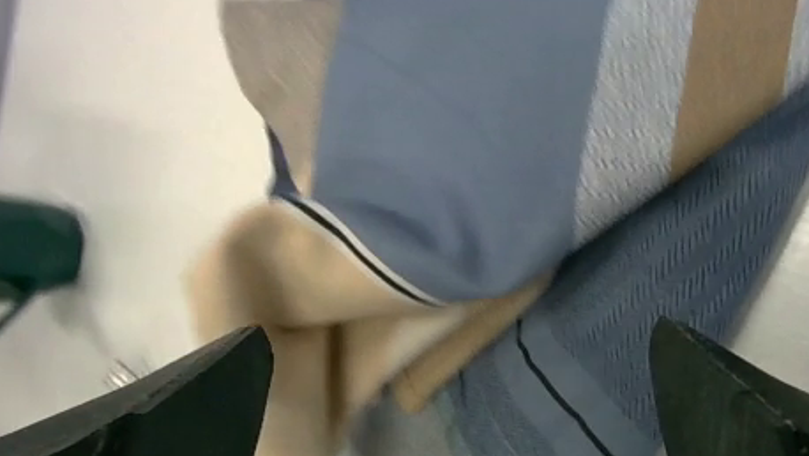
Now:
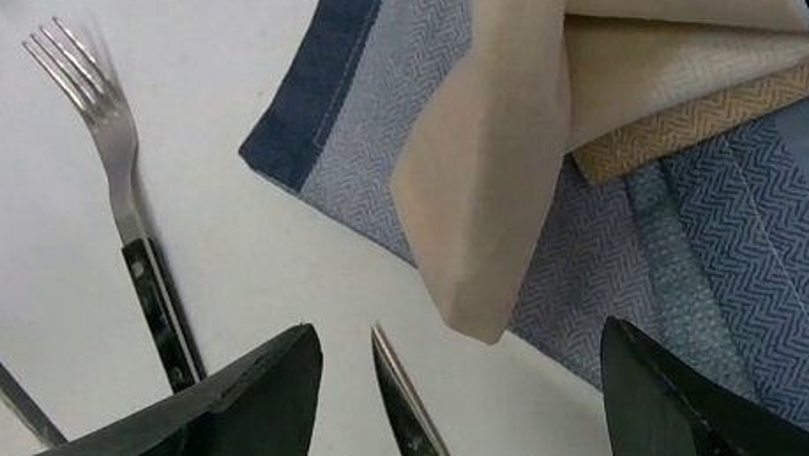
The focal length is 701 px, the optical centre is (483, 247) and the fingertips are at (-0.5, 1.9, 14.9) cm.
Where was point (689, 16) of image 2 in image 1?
[369, 316]
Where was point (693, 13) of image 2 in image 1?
[367, 315]
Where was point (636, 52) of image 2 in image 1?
[374, 335]
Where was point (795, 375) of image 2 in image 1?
out of view
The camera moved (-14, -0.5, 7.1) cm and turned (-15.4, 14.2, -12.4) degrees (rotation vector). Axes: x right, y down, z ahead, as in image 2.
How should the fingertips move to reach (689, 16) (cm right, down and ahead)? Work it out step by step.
Match in image 1: (369, 316)
Lens distortion: small
With the camera's turn undone = (369, 316) rotated by (15.4, -14.2, 12.4) degrees = (184, 76)
Parallax in x = 184 - 689 = -505 px
Pixels from centre = 184 - 483 = -299 px
Depth = (focal length × move right - pixels from centre × move ahead) / parallax = (701 × (-14) - (-299) × 7.1) / (-505) = (-9814 - (-2122.9)) / (-505) = -7691.1 / (-505) = 15.2 cm
Right of the camera = (x - centre x) × depth / focal length = (689 - 483) × 15.2 / 701 = 4.5 cm
Down from the camera = (y - centre y) × depth / focal length = (16 - 247) × 15.2 / 701 = -5.0 cm
Offset = (right, down, depth) - fingertips = (4.5, -5.0, 15.2) - (-0.5, 1.9, 14.9) = (5.0, -6.9, 0.3) cm
Between the fingers? no
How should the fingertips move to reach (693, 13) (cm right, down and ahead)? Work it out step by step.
Match in image 1: (367, 315)
Lens distortion: small
With the camera's turn undone = (367, 315) rotated by (15.4, -14.2, 12.4) degrees = (182, 74)
Parallax in x = 182 - 693 = -511 px
Pixels from centre = 182 - 483 = -301 px
Depth = (focal length × move right - pixels from centre × move ahead) / parallax = (701 × (-14) - (-301) × 7.1) / (-511) = (-9814 - (-2137.1)) / (-511) = -7676.9 / (-511) = 15.0 cm
Right of the camera = (x - centre x) × depth / focal length = (693 - 483) × 15.0 / 701 = 4.5 cm
Down from the camera = (y - centre y) × depth / focal length = (13 - 247) × 15.0 / 701 = -5.0 cm
Offset = (right, down, depth) - fingertips = (4.5, -5.0, 15.0) - (-0.5, 1.9, 14.9) = (5.0, -6.9, 0.1) cm
Between the fingers? no
